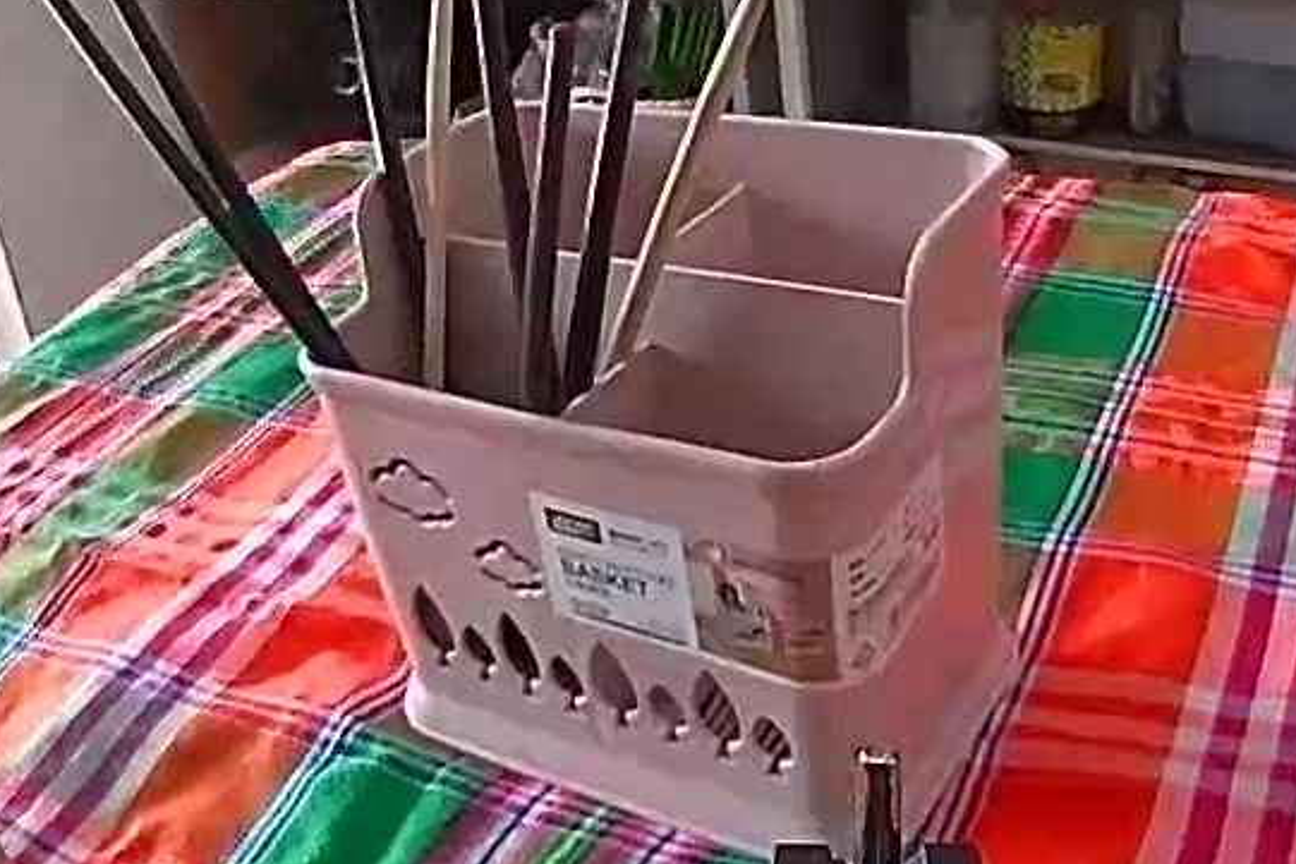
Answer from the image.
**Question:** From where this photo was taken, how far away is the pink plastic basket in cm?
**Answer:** Close to 28.9 cm.

